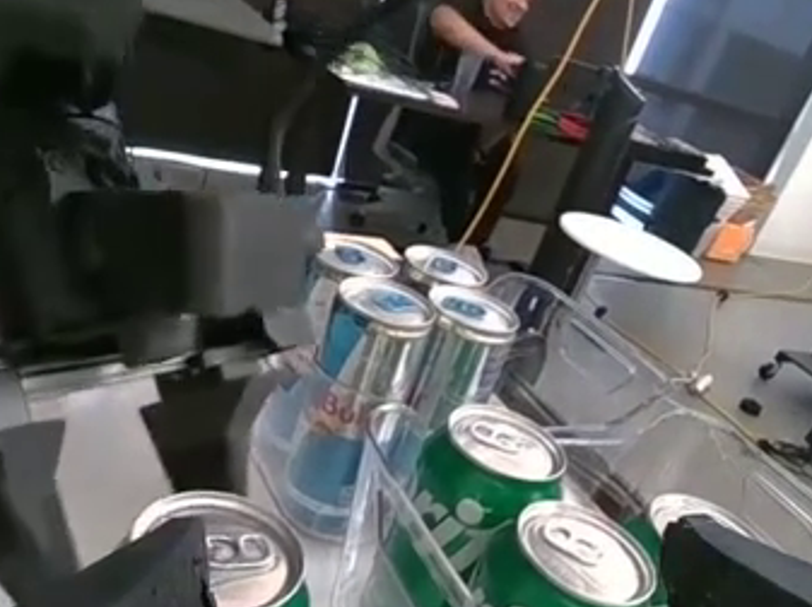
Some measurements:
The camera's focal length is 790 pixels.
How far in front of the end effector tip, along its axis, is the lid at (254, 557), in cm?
About 12 centimeters.
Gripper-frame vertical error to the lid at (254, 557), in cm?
7 centimeters down.
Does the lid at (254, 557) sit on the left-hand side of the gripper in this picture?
yep
